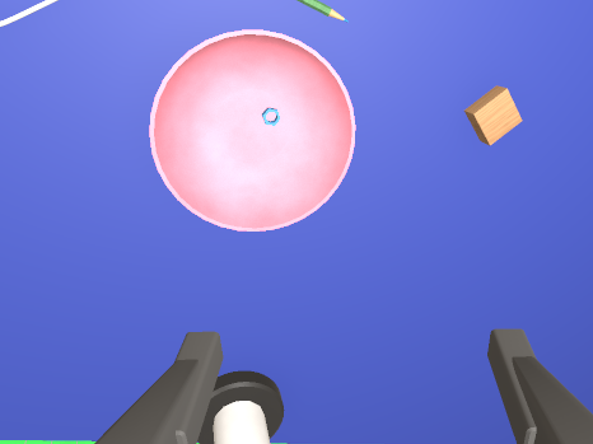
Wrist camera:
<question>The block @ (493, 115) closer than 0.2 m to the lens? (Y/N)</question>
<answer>N</answer>
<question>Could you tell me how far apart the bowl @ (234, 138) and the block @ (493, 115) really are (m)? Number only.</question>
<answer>0.228</answer>
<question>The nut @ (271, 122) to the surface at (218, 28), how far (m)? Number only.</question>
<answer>0.079</answer>
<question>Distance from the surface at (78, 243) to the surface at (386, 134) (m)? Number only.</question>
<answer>0.272</answer>
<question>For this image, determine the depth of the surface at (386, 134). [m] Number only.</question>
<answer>0.452</answer>
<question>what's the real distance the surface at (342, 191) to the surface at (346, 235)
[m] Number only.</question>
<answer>0.045</answer>
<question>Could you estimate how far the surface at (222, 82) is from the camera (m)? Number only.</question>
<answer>0.405</answer>
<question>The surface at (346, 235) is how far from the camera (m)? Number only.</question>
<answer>0.484</answer>
